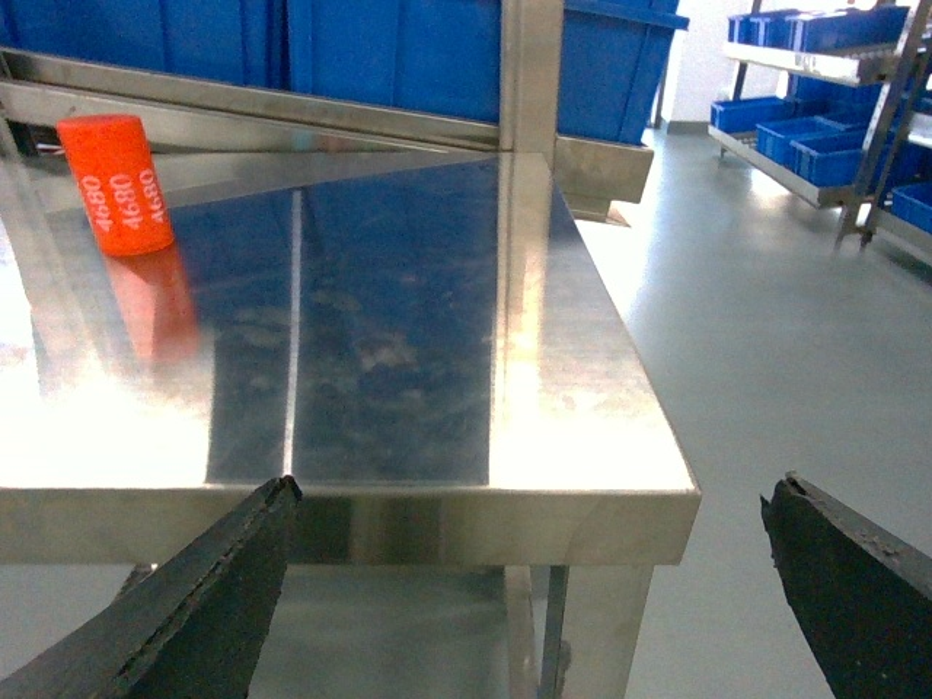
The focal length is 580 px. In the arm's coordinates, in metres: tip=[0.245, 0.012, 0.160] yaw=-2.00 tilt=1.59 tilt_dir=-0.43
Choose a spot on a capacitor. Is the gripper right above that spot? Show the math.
Capacitor: at (118, 184)
Where the gripper would land: below the picture
Offset right in the picture ≈ -0.239 m
Offset up in the picture ≈ 0.296 m
Picture right, in the arm's axes = (cos(yaw), sin(yaw)) = (cos(-2.00), sin(-2.00)) = (-0.416, -0.909)
Picture up, in the arm's axes = (-sin(yaw), cos(yaw)) = (0.909, -0.416)
Move = offset right · picture right + offset up · picture up = -0.239 · (-0.416, -0.909) + 0.296 · (0.909, -0.416) = (0.368, 0.094) m
Target = tip + move = (0.245, 0.012) + (0.368, 0.094) = (0.613, 0.106) m
Distance to move = √(0.368² + 0.094²) = 0.380 m
Lined up (within 0.02 m)? 0.380 ≥ 0.02, so no
